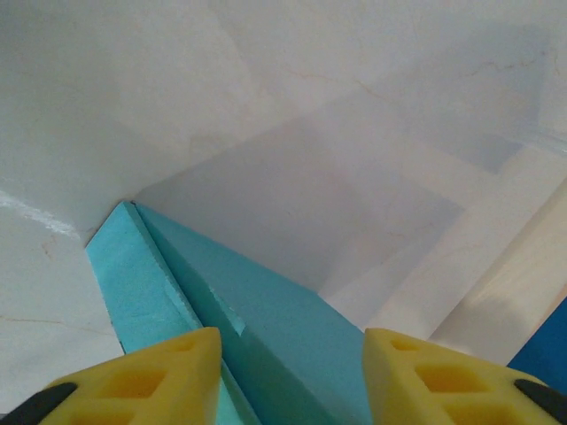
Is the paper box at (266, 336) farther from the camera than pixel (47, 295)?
no
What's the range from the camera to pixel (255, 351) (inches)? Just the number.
3.7
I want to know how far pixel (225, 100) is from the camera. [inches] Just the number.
6.1
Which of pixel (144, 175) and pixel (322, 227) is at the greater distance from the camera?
pixel (322, 227)
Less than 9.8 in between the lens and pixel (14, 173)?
yes
